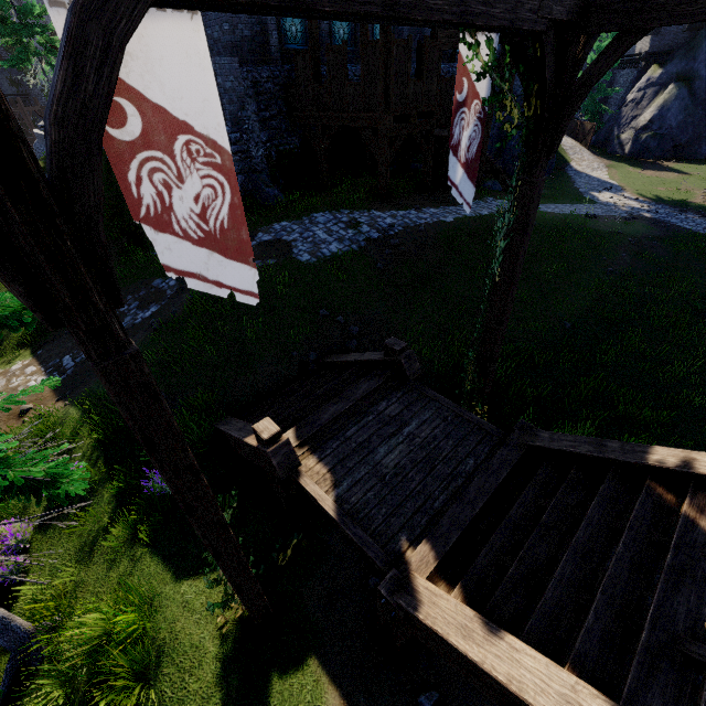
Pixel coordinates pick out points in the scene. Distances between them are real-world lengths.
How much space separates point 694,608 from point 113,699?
6.48 m

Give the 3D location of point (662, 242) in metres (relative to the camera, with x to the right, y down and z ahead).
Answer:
(15.48, -5.55, 17.66)

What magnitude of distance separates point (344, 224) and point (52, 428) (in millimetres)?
10461

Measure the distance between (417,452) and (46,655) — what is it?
6153mm

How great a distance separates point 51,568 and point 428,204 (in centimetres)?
1630

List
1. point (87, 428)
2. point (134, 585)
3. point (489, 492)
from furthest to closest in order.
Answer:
point (87, 428)
point (134, 585)
point (489, 492)

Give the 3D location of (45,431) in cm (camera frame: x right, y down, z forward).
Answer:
(-696, 179, 800)

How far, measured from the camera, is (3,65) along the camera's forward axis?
77.1ft

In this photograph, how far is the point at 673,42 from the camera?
1336 inches

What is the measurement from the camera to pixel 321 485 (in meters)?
5.27

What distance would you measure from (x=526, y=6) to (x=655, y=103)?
151ft

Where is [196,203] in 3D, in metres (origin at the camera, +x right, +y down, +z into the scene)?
(-1.16, -1.11, 2.63)

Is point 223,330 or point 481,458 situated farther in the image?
point 223,330

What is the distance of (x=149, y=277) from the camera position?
43.0 ft

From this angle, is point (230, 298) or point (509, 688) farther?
point (230, 298)

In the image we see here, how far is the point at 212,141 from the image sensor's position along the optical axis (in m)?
2.53

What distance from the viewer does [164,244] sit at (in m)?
2.59

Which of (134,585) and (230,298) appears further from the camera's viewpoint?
(230,298)

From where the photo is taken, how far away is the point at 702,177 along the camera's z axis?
91.8 feet

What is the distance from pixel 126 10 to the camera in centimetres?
155

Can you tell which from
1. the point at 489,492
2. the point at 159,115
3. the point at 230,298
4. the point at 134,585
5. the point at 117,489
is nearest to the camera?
the point at 159,115

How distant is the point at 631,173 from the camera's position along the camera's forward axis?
30.4 meters

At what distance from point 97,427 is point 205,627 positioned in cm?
508
